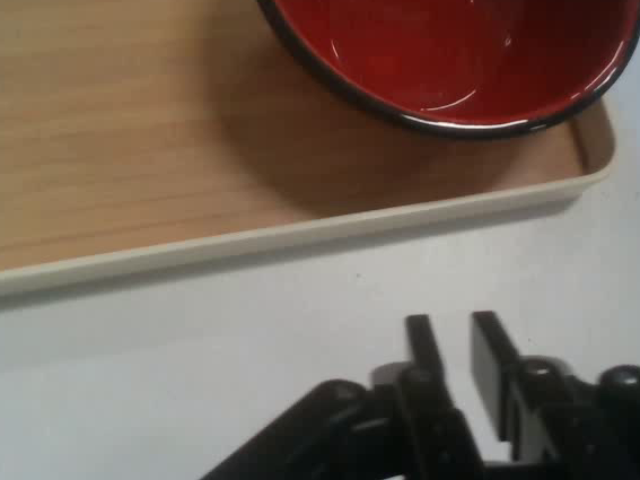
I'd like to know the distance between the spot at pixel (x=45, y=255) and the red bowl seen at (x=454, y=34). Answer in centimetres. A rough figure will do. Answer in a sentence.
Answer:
From the spot at pixel (x=45, y=255) to the red bowl seen at (x=454, y=34) it is 20 centimetres.
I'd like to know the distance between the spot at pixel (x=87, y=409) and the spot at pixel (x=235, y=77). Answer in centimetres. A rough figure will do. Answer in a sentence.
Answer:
From the spot at pixel (x=87, y=409) to the spot at pixel (x=235, y=77) it is 15 centimetres.
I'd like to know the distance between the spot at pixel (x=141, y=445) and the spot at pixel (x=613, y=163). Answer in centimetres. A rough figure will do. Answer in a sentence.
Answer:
From the spot at pixel (x=141, y=445) to the spot at pixel (x=613, y=163) it is 22 centimetres.
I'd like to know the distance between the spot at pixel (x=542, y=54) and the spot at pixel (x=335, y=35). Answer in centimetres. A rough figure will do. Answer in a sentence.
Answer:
From the spot at pixel (x=542, y=54) to the spot at pixel (x=335, y=35) it is 9 centimetres.
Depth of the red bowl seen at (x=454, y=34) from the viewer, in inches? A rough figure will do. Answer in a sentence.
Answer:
The estimated depth of the red bowl seen at (x=454, y=34) from the camera is 12 inches.
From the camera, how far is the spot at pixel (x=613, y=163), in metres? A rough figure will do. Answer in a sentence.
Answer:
The depth of the spot at pixel (x=613, y=163) is 0.29 metres.
